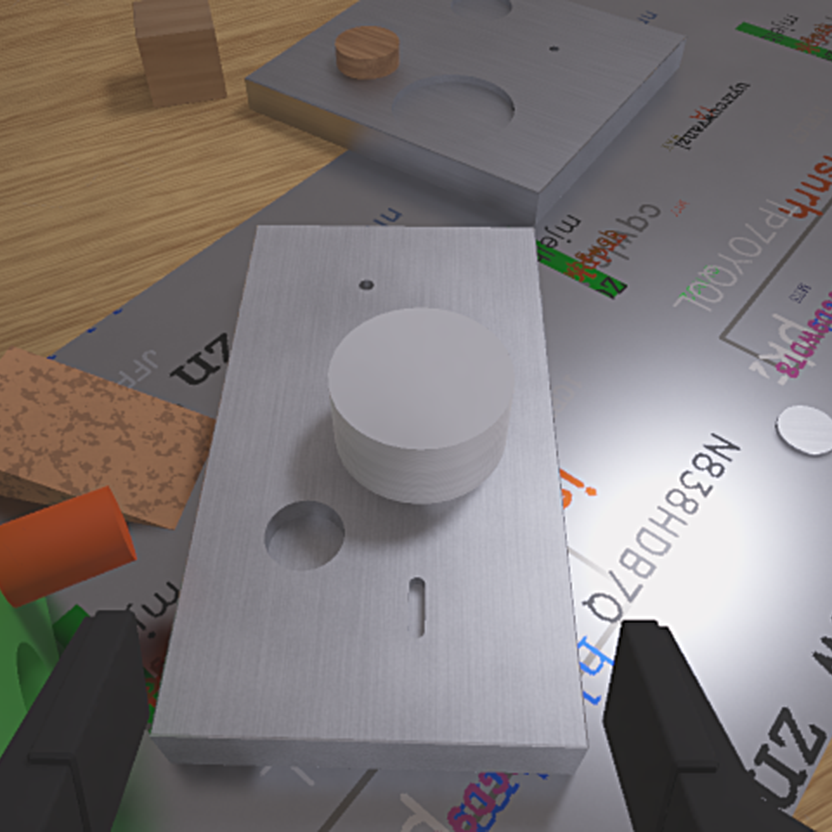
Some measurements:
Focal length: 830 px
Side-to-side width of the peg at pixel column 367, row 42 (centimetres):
2.8 cm
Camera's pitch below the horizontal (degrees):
52 deg
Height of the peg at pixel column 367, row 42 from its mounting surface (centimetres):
0.9 cm
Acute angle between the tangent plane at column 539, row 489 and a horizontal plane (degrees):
0 deg
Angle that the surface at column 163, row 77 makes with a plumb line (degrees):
0 deg
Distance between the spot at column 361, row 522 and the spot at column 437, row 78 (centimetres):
23.0 cm
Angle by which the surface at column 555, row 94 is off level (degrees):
0 deg
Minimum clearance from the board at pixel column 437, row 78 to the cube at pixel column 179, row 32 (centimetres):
1.4 cm
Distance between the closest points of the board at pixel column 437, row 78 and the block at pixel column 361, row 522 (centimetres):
2.7 cm
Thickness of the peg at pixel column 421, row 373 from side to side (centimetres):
4.9 cm
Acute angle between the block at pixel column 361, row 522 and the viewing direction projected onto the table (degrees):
1 deg
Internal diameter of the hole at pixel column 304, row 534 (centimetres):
2.1 cm
